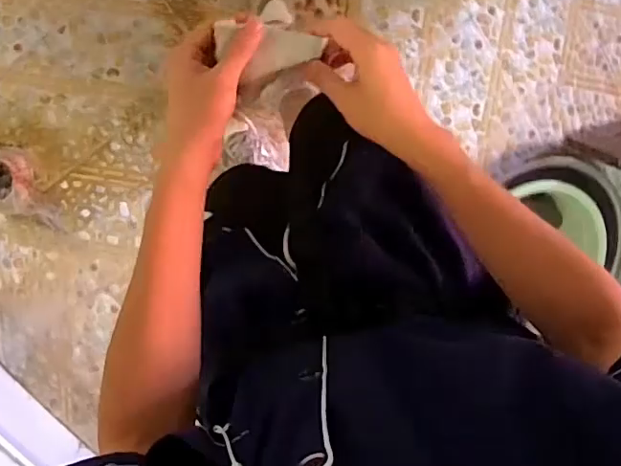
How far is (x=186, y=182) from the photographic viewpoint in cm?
44.6

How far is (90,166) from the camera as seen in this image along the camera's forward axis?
1.348 metres

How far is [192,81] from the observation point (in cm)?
44.7

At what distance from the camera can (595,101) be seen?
56.37 inches

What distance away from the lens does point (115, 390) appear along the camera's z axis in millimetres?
416

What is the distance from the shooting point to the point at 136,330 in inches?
16.92

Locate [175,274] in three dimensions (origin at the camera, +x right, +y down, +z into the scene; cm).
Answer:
(-10.2, 3.4, 44.3)

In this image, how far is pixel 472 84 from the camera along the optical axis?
140.9 cm

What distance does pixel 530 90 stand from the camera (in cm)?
141.5

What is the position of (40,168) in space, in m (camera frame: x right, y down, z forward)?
(-0.663, -0.135, 1.334)

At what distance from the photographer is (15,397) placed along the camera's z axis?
1.456m
